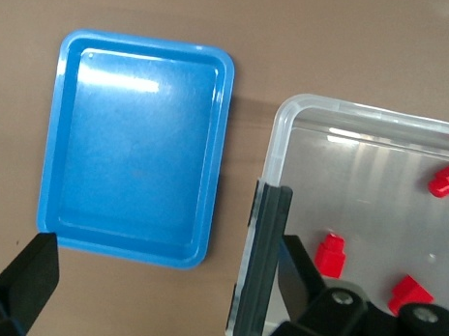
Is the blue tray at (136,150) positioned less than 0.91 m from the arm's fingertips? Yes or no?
Yes
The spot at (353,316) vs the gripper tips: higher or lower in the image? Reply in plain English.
In the image, the spot at (353,316) appears lower than the gripper tips.
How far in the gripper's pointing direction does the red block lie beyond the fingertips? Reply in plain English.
Along the tool axis, the red block sits beyond the tool tip by 0.351 m.
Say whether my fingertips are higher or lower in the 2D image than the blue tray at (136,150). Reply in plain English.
The fingertips are lower in the 2D image.
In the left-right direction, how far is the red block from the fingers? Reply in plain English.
Lining my fingers up with the red block takes a sideways move of 0.207 m right.
